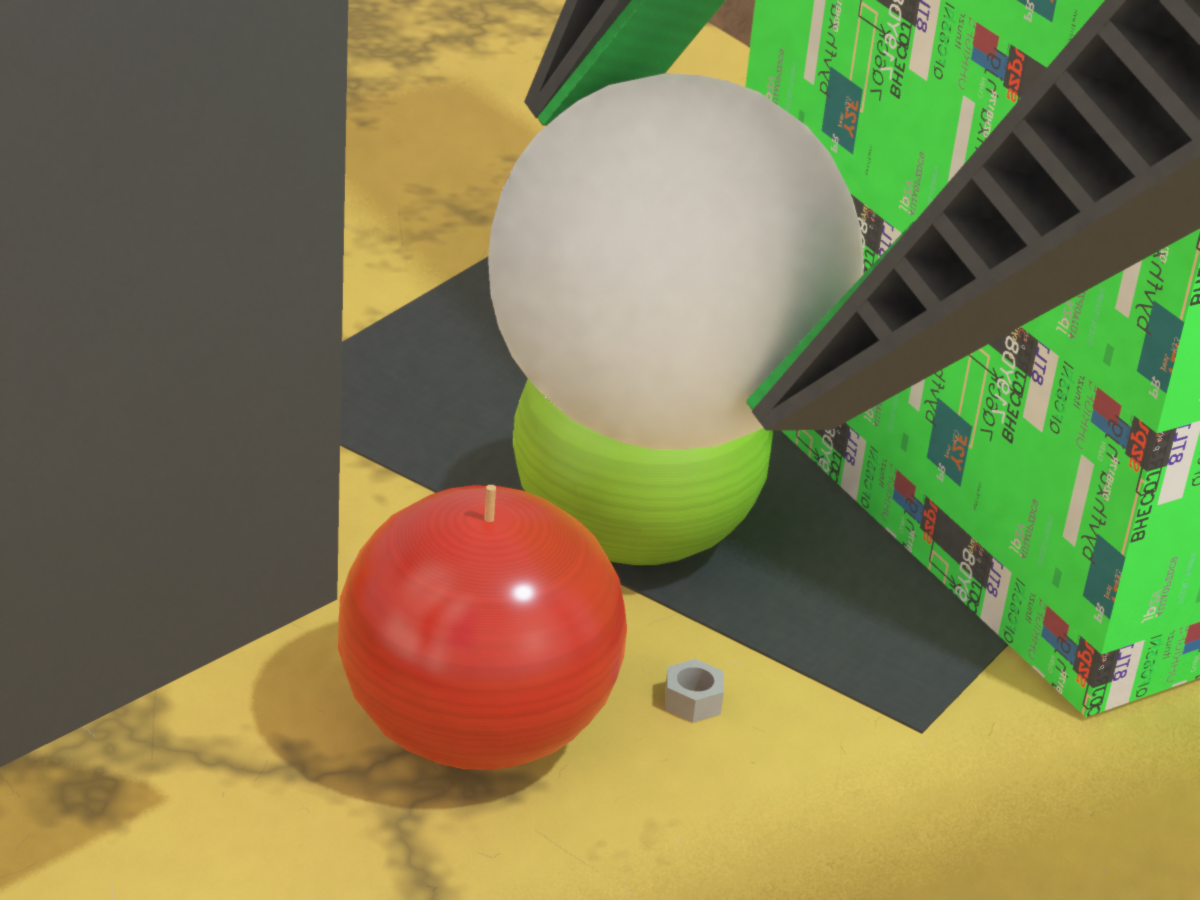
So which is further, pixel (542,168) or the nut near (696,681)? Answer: The nut near (696,681) is farther.
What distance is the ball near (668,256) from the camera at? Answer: Somewhere near 31.8 cm.
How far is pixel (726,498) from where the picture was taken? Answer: That's 69.5 cm.
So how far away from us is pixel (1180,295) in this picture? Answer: It's about 60.6 cm away.
